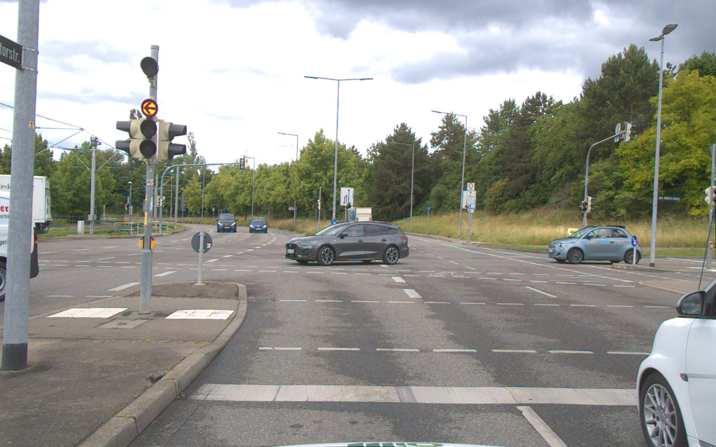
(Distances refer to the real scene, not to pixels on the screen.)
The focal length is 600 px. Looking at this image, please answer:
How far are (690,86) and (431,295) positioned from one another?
45396 mm

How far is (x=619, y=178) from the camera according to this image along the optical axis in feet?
165

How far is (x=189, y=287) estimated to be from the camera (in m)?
11.9

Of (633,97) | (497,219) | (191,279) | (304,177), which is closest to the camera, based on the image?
(191,279)

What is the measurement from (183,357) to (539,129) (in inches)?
2430

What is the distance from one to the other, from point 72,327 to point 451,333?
5115mm

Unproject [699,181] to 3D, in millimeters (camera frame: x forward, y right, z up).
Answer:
(48959, 27249, 2998)

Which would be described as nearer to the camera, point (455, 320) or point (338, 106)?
point (455, 320)

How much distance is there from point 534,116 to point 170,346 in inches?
2729

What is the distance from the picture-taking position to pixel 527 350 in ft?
23.8

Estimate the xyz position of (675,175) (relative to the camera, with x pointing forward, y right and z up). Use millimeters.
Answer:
(47195, 24449, 3345)

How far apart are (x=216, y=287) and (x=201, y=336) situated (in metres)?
4.54

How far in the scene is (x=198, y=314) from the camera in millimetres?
9216

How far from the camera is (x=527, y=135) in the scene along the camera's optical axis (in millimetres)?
70948

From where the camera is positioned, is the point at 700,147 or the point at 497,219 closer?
the point at 700,147

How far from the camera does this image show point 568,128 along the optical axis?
5966 cm

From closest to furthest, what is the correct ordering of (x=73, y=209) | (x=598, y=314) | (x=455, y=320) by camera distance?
(x=455, y=320), (x=598, y=314), (x=73, y=209)

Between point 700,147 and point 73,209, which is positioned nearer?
point 700,147

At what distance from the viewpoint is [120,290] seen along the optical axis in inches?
480

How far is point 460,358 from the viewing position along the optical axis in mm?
6760

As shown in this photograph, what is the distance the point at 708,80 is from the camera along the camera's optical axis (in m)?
50.1

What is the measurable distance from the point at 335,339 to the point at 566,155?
6069cm

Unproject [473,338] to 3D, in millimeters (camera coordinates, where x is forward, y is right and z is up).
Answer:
(7838, 1428, -1477)
